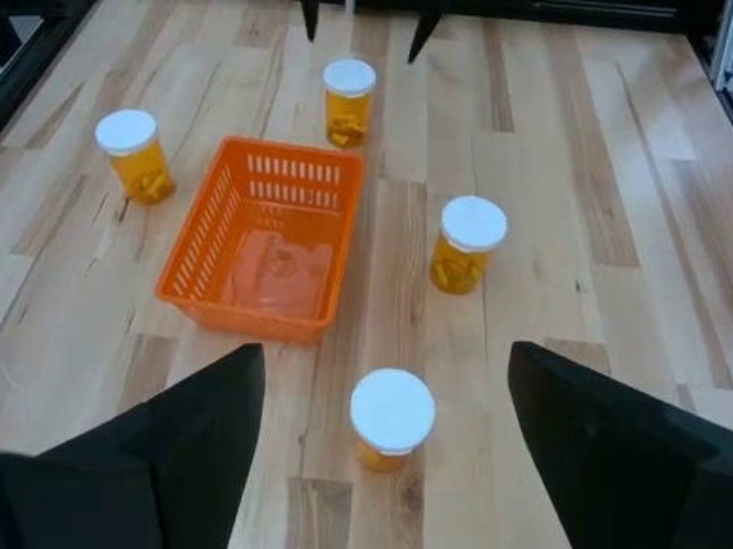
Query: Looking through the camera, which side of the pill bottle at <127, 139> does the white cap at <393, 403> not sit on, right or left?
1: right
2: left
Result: 2
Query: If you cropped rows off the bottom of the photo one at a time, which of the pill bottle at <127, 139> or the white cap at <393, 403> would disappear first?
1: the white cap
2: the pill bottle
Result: 1
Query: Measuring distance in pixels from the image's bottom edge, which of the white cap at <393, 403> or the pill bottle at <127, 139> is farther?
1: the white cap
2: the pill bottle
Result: 2
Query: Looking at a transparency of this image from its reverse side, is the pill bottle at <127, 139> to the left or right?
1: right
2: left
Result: 1
